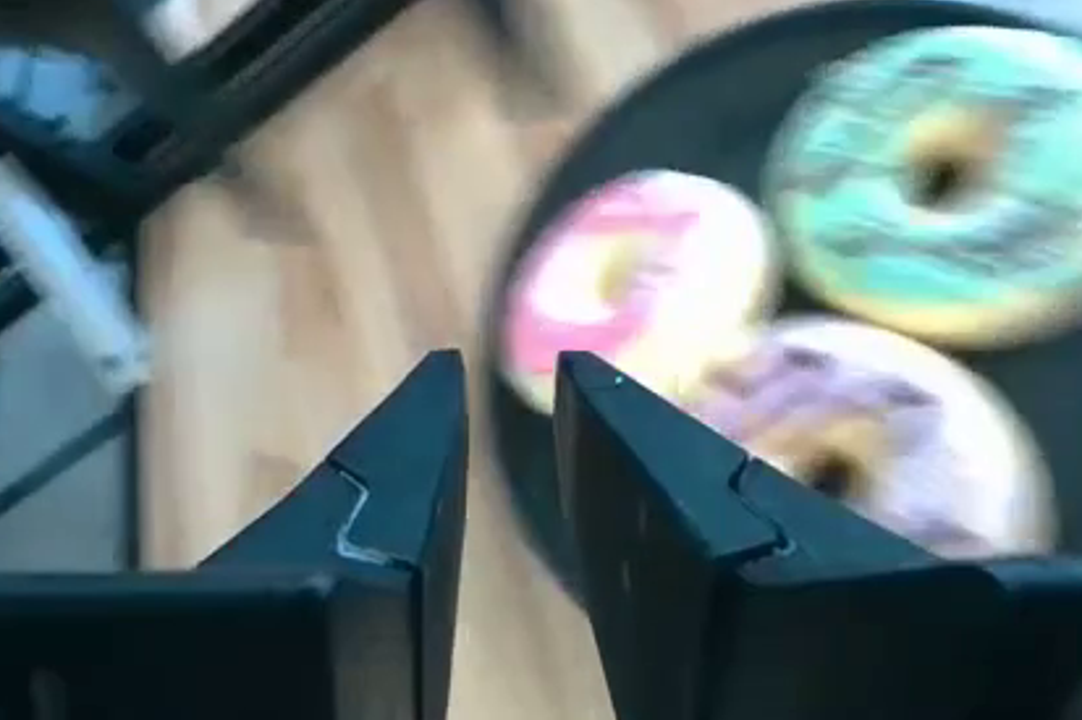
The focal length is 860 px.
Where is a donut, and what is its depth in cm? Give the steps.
Position in the image: (975, 176)
Endpoints: (971, 27), (971, 346)
Span in pixels = 346 − 27 = 319 px
Actual span ≈ 8.1 cm
Depth = focal length × actual span ÷ span in pixels = 860 × 8.1 ÷ 319 = 21.8 cm
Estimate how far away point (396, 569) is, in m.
0.057
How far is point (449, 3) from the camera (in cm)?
41.5
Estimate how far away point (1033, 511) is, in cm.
19.3
